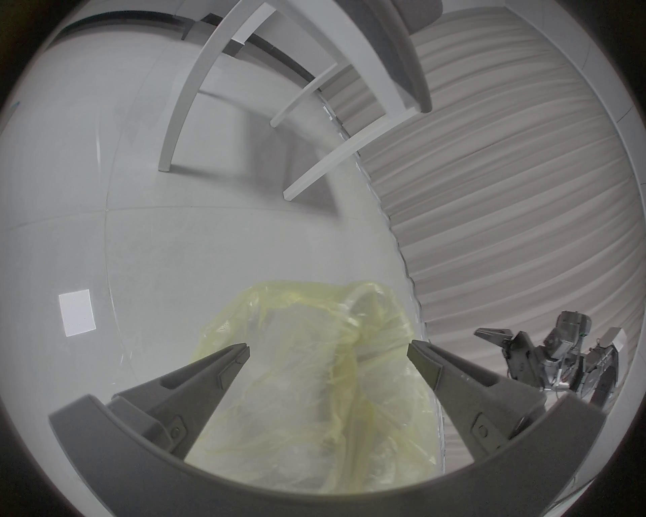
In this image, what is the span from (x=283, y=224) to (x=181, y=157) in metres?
0.305

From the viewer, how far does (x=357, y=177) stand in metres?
1.190

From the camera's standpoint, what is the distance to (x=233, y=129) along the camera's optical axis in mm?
420

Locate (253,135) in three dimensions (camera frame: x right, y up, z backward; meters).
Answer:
(-0.230, 0.415, -0.483)

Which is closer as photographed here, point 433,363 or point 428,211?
point 433,363

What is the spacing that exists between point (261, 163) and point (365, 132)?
315mm

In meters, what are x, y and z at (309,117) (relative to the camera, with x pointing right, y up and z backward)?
(-0.085, 0.930, -0.943)

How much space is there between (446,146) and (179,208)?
1.568m

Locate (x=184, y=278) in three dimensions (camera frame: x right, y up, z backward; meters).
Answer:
(-0.232, -0.032, -0.245)

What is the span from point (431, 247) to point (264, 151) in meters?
1.258

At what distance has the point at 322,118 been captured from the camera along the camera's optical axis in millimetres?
1154

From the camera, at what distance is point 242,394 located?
0.235 m

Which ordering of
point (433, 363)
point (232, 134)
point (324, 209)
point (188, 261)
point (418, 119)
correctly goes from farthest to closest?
point (418, 119), point (324, 209), point (232, 134), point (188, 261), point (433, 363)

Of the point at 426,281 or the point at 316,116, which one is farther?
the point at 426,281

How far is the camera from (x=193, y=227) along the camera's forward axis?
0.279 m

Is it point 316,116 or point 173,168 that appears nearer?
point 173,168

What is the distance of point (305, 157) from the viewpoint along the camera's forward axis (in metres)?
0.694

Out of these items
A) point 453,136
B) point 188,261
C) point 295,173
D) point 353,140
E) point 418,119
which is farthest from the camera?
point 418,119

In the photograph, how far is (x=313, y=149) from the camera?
78.5 cm

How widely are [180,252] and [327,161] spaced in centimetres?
38.0

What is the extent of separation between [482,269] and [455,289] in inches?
9.72

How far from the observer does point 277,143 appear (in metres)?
0.566

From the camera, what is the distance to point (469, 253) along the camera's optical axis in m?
1.010
